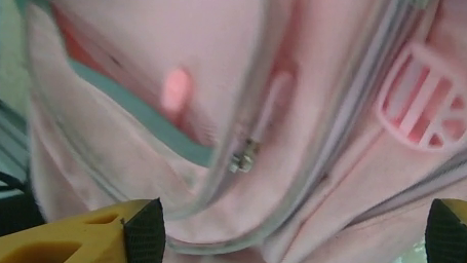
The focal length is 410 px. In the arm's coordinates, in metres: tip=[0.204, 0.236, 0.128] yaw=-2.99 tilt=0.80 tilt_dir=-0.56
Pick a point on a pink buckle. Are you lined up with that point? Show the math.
Pink buckle: at (425, 101)
Spot straight below the gripper: (413, 167)
Offset right in the picture ≈ 0.006 m
Offset up in the picture ≈ 0.024 m
Picture right, in the arm's axes = (cos(yaw), sin(yaw)) = (cos(-2.99), sin(-2.99)) = (-0.989, -0.151)
Picture up, in the arm's axes = (-sin(yaw), cos(yaw)) = (0.151, -0.989)
Move = offset right × picture right + offset up × picture up = 0.006 × (-0.989, -0.151) + 0.024 × (0.151, -0.989) = (-0.002, -0.025) m
Target = tip + move = (0.204, 0.236) + (-0.002, -0.025) = (0.202, 0.211) m
Length of the move = √((-0.002)² + (-0.025)²) = 0.025 m
Lined up (within 0.02 m)? 0.025 ≥ 0.02, so no
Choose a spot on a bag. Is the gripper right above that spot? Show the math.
Bag: at (298, 33)
Spot straight below the gripper: (413, 167)
Offset right in the picture ≈ -0.039 m
Offset up in the picture ≈ 0.050 m
Picture right, in the arm's axes = (cos(yaw), sin(yaw)) = (cos(-2.99), sin(-2.99)) = (-0.989, -0.151)
Picture up, in the arm's axes = (-sin(yaw), cos(yaw)) = (0.151, -0.989)
Move = offset right × picture right + offset up × picture up = -0.039 × (-0.989, -0.151) + 0.050 × (0.151, -0.989) = (0.046, -0.044) m
Target = tip + move = (0.204, 0.236) + (0.046, -0.044) = (0.250, 0.192) m
Length of the move = √(0.046² + (-0.044)²) = 0.064 m
Lined up (within 0.02 m)? 0.064 ≥ 0.02, so no
